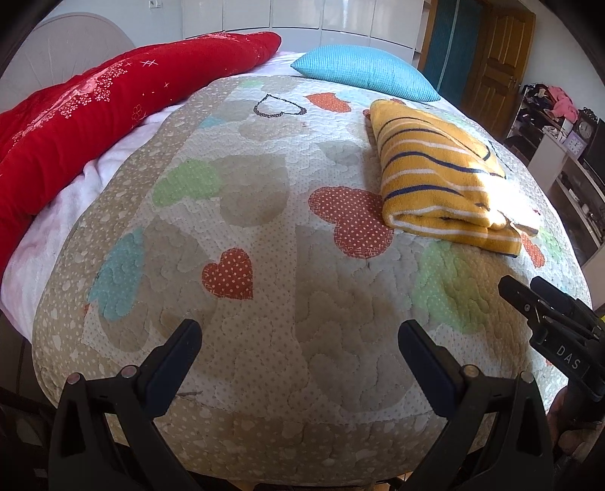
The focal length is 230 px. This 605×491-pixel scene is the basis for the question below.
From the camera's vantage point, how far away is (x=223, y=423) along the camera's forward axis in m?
0.106

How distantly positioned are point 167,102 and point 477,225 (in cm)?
61.4

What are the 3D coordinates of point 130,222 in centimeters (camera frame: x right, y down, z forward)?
(-17.5, -3.0, 19.0)

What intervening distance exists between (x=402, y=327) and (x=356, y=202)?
14.8cm

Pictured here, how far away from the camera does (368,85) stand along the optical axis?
50.5 centimetres

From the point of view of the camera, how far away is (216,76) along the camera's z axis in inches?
19.40

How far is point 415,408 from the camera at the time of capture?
0.378 ft

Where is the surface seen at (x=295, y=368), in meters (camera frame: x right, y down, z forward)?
(-0.003, 0.072, 0.129)

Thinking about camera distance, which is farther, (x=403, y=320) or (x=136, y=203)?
(x=136, y=203)

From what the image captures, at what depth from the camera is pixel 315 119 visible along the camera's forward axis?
35.6cm

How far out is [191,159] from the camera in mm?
261

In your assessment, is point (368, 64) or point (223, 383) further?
point (368, 64)

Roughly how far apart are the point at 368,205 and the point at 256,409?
202 mm

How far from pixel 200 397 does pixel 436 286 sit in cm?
19.4

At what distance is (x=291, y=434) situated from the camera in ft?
0.350

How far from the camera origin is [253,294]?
0.155m

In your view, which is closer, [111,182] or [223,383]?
[223,383]

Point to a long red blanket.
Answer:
[95,113]
